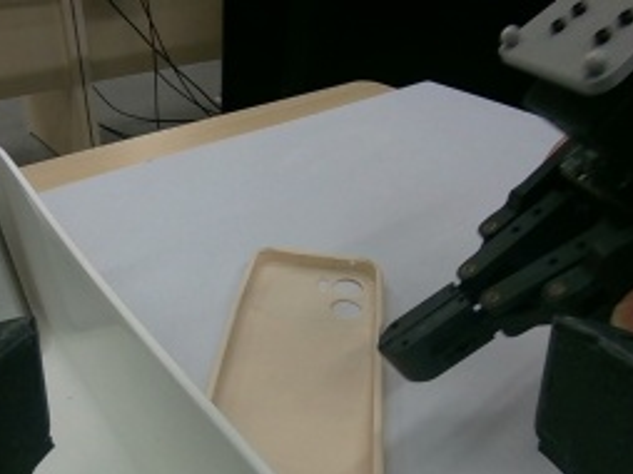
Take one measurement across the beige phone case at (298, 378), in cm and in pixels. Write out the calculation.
Physical span ≈ 8.9 cm
Opposite edges: (210, 380), (382, 378)
Span in the image = sqrt((382 - 210)^2 + (380 - 378)^2) = 172 px
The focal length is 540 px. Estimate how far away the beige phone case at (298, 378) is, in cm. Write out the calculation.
Depth = focal length * physical span / span in the image = 540 * 8.9 / 172 = 27.9 cm
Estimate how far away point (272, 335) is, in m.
0.306
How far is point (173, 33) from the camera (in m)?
1.686
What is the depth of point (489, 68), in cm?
115.1
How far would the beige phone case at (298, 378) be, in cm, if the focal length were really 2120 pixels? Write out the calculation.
Depth = focal length * physical span / span in the image = 2120 * 8.9 / 172 = 109.7 cm
